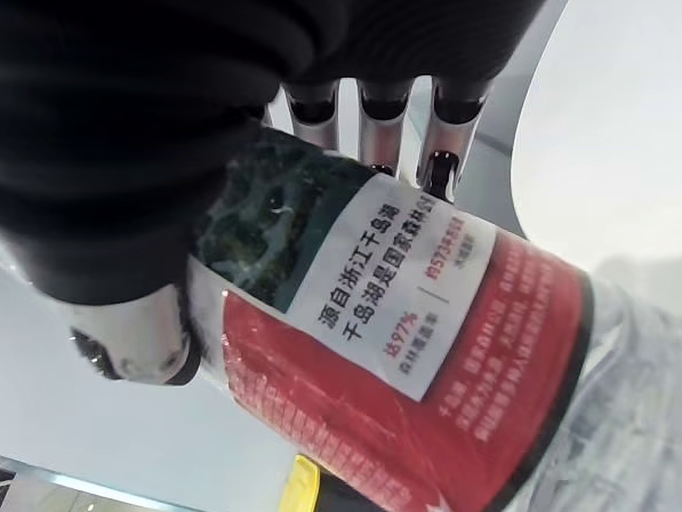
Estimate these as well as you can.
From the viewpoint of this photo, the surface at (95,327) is 6.8 centimeters away.
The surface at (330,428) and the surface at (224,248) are 4.5 centimeters apart.
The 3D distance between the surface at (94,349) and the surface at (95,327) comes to 0.8 centimeters.
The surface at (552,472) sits 6.2 centimeters from the camera.
